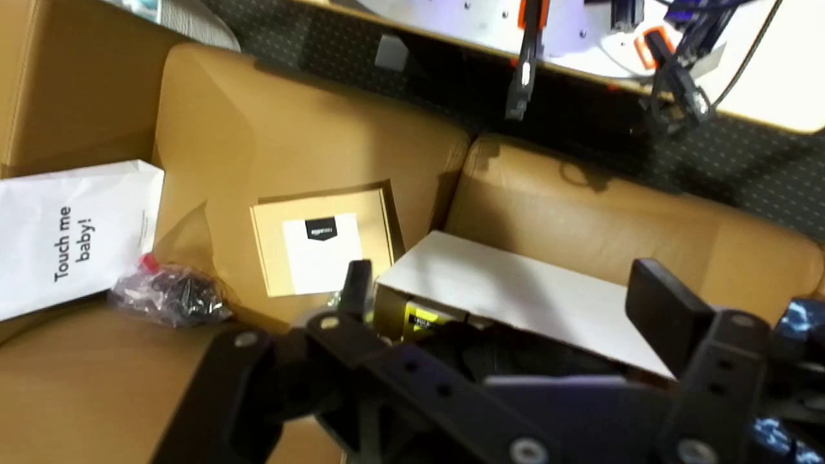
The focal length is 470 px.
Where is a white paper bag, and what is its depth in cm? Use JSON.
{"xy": [77, 232], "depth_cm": 78.3}
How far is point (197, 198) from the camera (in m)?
0.878
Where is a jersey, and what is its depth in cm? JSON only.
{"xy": [503, 352], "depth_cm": 62.0}
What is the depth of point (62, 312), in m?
0.853
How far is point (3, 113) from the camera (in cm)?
65.5
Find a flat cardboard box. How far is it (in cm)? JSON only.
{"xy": [374, 225], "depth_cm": 78.7}
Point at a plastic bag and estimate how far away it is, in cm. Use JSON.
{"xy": [173, 296], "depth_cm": 87.0}
